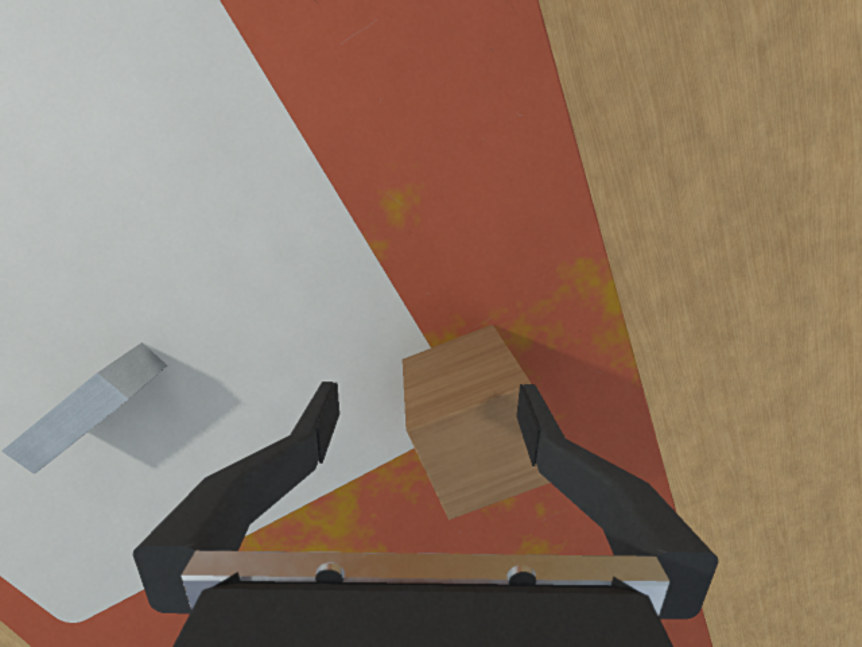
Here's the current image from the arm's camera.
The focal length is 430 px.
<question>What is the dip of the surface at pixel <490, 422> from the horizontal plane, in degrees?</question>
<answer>0</answer>
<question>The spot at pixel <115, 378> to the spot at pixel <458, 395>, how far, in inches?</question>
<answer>7.3</answer>
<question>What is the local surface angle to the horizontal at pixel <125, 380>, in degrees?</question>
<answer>90</answer>
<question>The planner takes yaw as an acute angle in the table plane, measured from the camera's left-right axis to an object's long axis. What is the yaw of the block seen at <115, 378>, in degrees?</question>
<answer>37</answer>
